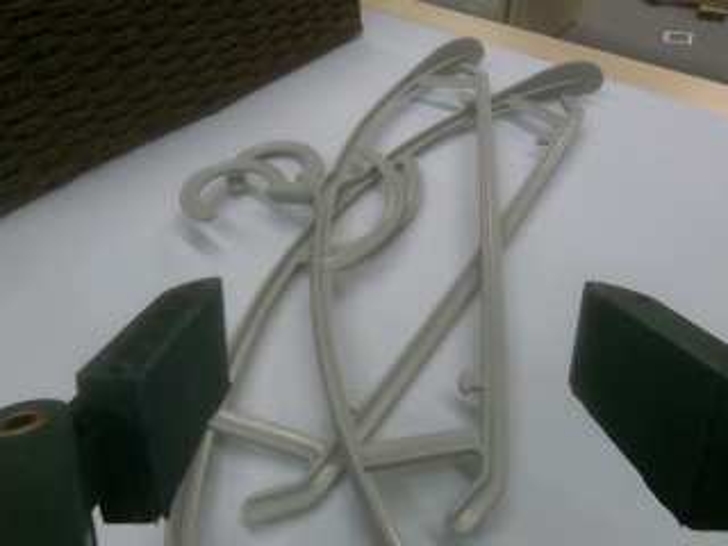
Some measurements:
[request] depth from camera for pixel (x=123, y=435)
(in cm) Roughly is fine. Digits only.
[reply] 7
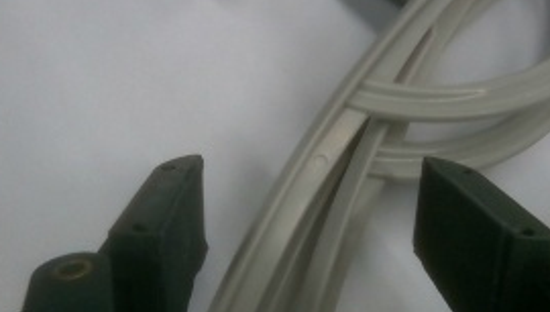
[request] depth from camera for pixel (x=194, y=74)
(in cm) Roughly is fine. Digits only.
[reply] 14
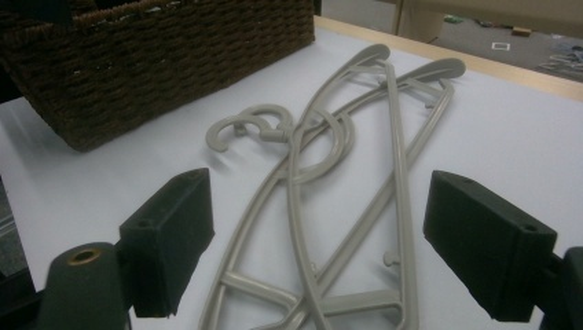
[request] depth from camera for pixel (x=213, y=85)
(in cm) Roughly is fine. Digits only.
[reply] 39
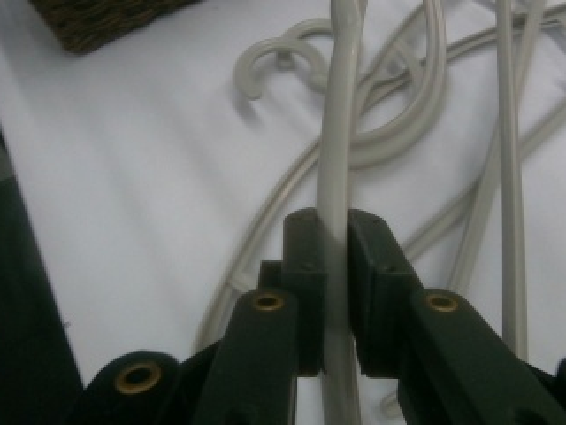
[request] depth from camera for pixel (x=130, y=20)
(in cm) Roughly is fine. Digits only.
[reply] 31
